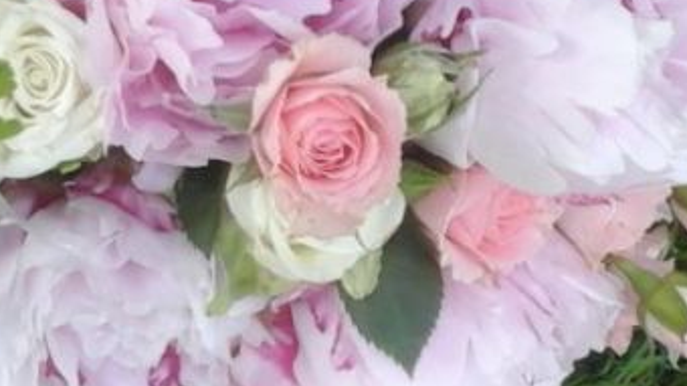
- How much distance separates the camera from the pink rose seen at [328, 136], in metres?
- ~0.502 m
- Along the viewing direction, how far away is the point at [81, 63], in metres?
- ~0.520 m
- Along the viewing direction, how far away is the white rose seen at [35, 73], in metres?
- ~0.521 m
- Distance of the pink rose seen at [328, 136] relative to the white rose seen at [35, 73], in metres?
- ~0.066 m
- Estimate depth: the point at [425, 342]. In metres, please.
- ~0.557 m
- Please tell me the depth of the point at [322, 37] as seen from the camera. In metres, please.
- ~0.512 m
